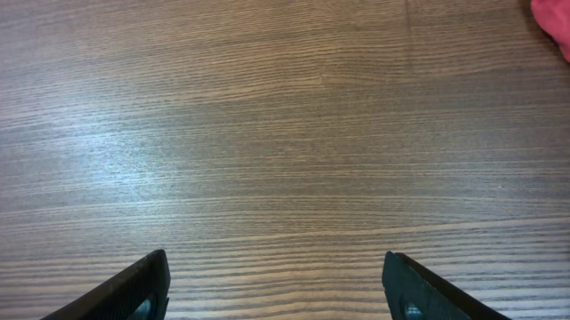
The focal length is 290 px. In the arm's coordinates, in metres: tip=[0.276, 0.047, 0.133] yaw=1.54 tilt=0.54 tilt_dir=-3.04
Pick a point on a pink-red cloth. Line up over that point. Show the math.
Pink-red cloth: pixel (550, 18)
Where the gripper would land: (297, 219)
Offset right in the picture ~ 0.196 m
Offset up in the picture ~ 0.157 m
Picture right, in the arm's axes = (cos(yaw), sin(yaw)) = (cos(1.54), sin(1.54)) = (0.031, 1.000)
Picture up, in the arm's axes = (-sin(yaw), cos(yaw)) = (-1.000, 0.031)
Move = offset right * picture right + offset up * picture up = 0.196 * (0.031, 1.000) + 0.157 * (-1.000, 0.031) = (-0.151, 0.201) m
New position = tip + move = (0.276, 0.047) + (-0.151, 0.201) = (0.125, 0.248) m
Distance to move = sqrt((-0.151)**2 + 0.201**2) = 0.251 m
Lined up before the move (within 0.02 m)? 0.251 >= 0.02, so no
